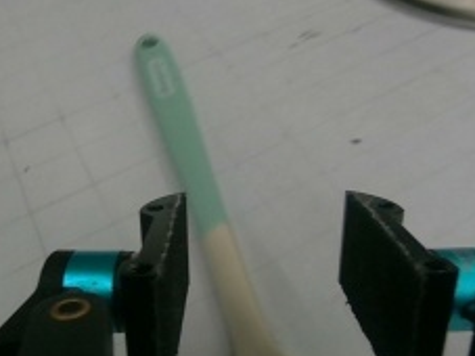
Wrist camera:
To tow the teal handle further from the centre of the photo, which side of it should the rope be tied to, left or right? left
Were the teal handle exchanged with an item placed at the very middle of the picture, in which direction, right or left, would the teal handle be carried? right
